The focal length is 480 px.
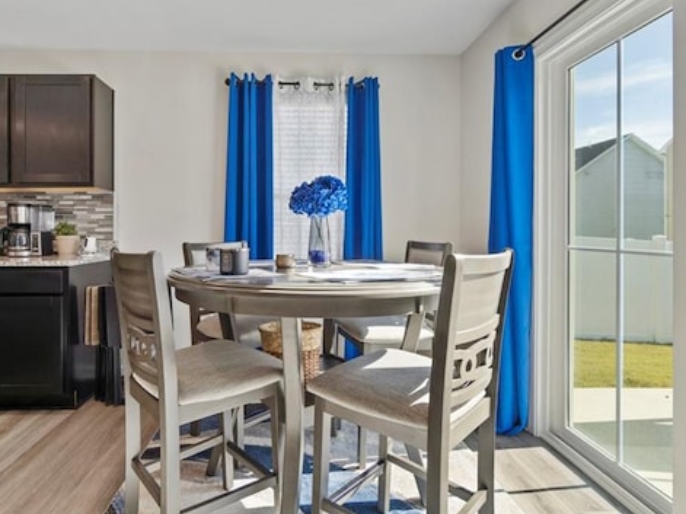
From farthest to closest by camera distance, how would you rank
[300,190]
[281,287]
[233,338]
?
1. [233,338]
2. [300,190]
3. [281,287]

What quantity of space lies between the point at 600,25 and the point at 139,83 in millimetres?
2936

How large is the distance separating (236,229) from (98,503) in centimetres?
193

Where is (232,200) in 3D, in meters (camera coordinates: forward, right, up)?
(3.42, -0.80, 0.41)

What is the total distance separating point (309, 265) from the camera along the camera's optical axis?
6.99ft

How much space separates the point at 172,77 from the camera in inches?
136

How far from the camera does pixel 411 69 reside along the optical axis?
365 centimetres

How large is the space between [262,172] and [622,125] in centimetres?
221

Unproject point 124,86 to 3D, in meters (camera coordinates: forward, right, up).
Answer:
(3.41, -1.62, 1.26)

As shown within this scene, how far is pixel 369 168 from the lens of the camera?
3.53m

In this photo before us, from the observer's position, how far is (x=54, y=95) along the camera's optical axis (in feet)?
9.88

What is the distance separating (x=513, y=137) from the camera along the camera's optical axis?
2590 mm

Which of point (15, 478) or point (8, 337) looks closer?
point (15, 478)

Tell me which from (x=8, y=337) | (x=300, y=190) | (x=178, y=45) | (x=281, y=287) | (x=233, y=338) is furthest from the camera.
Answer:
(x=178, y=45)

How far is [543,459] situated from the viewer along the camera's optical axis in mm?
2474

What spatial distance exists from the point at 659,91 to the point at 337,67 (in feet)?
7.22

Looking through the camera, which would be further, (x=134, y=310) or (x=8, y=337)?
(x=8, y=337)

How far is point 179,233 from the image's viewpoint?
11.6 feet

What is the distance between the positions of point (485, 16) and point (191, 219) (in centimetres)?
240

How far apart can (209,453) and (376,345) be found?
3.31 ft

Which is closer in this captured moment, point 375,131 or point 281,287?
point 281,287

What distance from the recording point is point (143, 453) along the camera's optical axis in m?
2.36

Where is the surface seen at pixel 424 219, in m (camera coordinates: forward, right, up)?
(3.75, 0.62, 0.30)
